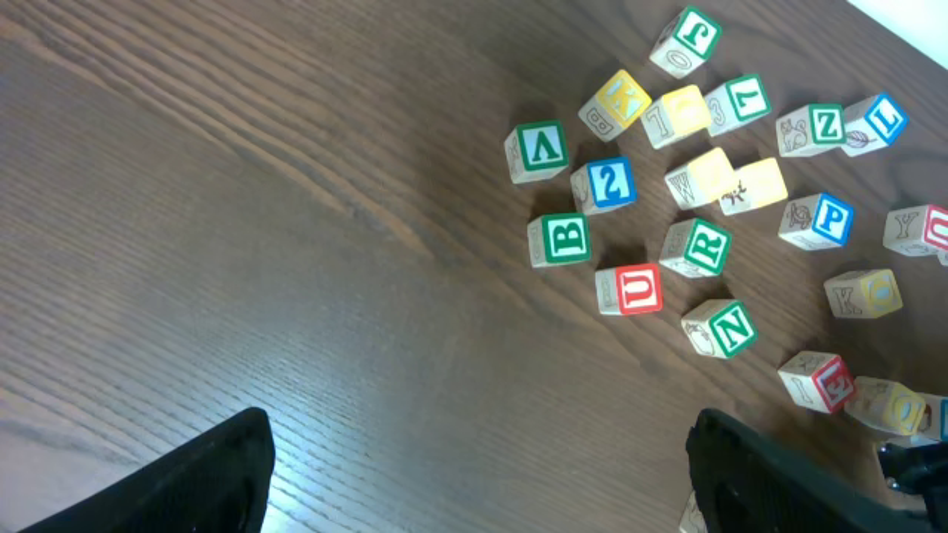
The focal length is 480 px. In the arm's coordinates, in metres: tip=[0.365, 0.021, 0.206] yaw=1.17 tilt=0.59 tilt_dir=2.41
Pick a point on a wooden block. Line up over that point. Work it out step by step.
Wooden block: pixel (815, 372)
Going straight down, the gripper lands at: (403, 354)
Error right in the picture: about 0.276 m
Error up in the picture: about -0.012 m
Picture right, in the arm's axes = (cos(yaw), sin(yaw)) = (cos(1.17), sin(1.17)) = (0.390, 0.921)
Picture up, in the arm's axes = (-sin(yaw), cos(yaw)) = (-0.921, 0.390)
Move = error right * picture right + error up * picture up = 0.276 * (0.390, 0.921) + (-0.012) * (-0.921, 0.390) = (0.119, 0.250) m
New position = tip + move = (0.365, 0.021) + (0.119, 0.250) = (0.484, 0.271) m
Length of the move = sqrt(0.119^2 + 0.250^2) = 0.277 m
Lined up already (within 0.02 m)? 0.277 >= 0.02, so no
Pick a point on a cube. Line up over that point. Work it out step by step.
Cube: pixel (877, 119)
Going straight down, the gripper lands at: (403, 354)
Error right in the picture: about 0.338 m
Error up in the picture: about 0.171 m
Picture right, in the arm's axes = (cos(yaw), sin(yaw)) = (cos(1.17), sin(1.17)) = (0.390, 0.921)
Picture up, in the arm's axes = (-sin(yaw), cos(yaw)) = (-0.921, 0.390)
Move = error right * picture right + error up * picture up = 0.338 * (0.390, 0.921) + 0.171 * (-0.921, 0.390) = (-0.026, 0.378) m
New position = tip + move = (0.365, 0.021) + (-0.026, 0.378) = (0.339, 0.399) m
Length of the move = sqrt((-0.026)^2 + 0.378^2) = 0.379 m
Lined up already (within 0.02 m)? 0.379 >= 0.02, so no
